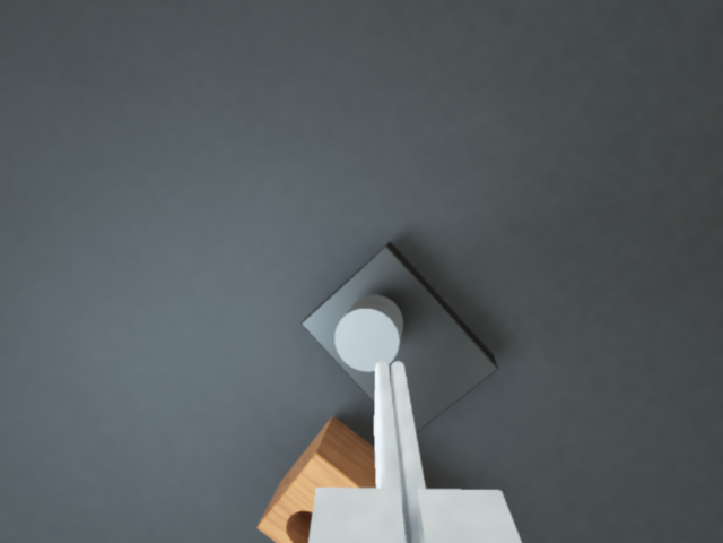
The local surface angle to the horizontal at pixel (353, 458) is 90 degrees.
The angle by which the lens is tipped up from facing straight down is 12 degrees.
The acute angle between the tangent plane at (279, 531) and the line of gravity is 89 degrees.
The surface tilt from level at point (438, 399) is 0 degrees.
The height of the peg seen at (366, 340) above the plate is 23 mm.
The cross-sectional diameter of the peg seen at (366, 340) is 23 mm.
